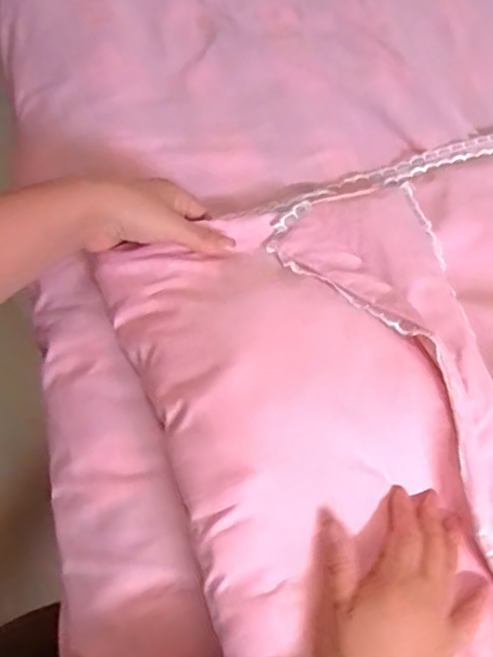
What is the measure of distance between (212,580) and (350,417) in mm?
136

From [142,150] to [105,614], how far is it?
1.346 feet

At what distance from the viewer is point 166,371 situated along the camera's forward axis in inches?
17.26

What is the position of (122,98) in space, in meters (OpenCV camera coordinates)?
(-0.120, -0.229, 0.624)

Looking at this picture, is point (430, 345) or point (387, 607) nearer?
point (387, 607)

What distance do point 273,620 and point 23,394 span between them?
3.064ft

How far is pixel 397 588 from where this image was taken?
1.169 feet

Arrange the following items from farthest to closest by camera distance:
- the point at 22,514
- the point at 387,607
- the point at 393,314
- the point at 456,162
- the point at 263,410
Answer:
the point at 22,514 → the point at 456,162 → the point at 393,314 → the point at 263,410 → the point at 387,607

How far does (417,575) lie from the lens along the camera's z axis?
0.36 m

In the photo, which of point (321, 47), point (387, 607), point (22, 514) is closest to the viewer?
point (387, 607)

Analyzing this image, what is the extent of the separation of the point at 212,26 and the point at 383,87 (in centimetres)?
19.8

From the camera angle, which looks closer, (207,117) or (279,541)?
(279,541)

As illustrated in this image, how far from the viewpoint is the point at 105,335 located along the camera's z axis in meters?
0.52

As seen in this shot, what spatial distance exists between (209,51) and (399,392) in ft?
1.41

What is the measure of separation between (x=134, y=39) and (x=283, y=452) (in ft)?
1.56

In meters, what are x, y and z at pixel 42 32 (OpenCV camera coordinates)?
(-0.206, -0.305, 0.655)

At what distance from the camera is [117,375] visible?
1.661 ft

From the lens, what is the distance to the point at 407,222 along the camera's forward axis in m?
0.52

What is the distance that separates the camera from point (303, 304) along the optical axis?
1.511 ft

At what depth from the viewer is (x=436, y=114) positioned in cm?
60.5

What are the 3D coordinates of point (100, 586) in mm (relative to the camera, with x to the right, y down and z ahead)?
(-102, 184, 448)

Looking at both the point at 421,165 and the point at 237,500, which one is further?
the point at 421,165

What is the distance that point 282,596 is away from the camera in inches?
14.61
